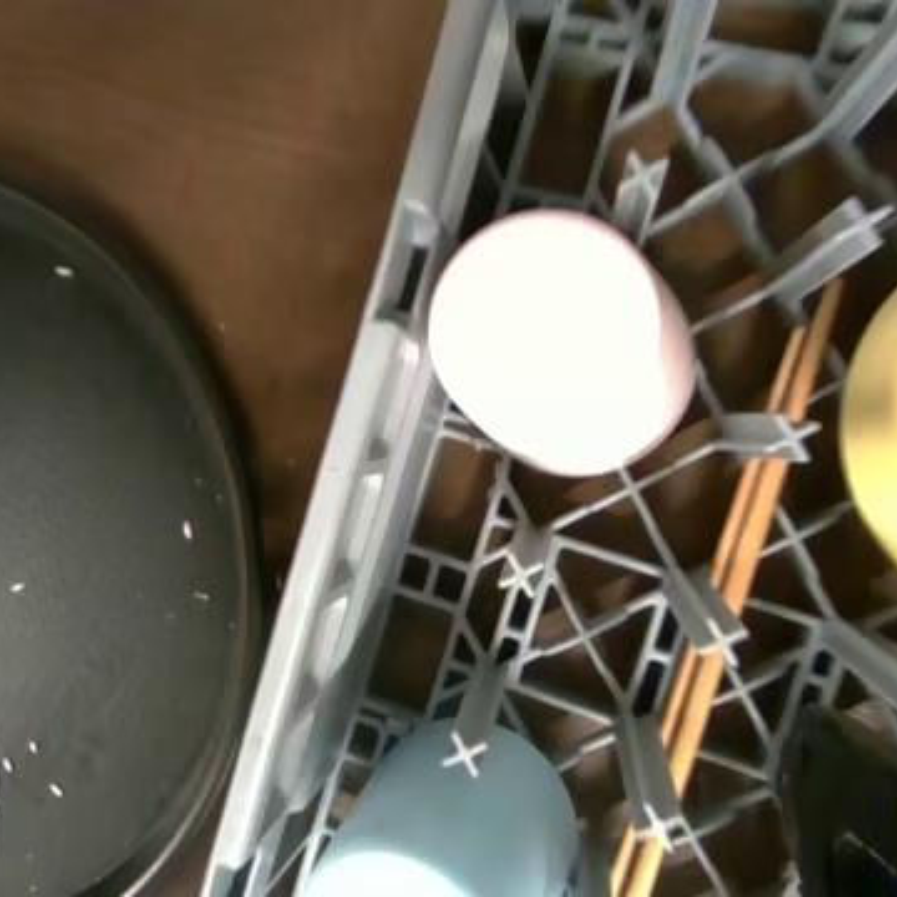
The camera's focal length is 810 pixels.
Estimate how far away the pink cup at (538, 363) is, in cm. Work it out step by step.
Actual size ~ 5.8 cm
Edges: (473, 422), (649, 264)
Size in pixels = sqrt((649 - 473)**2 + (422 - 264)**2) = 237 px
Depth = focal length * actual size / size in pixels = 810 * 5.8 / 237 = 19.8 cm
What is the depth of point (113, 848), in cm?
34.7
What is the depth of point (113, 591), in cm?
34.5
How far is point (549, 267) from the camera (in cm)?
19.8
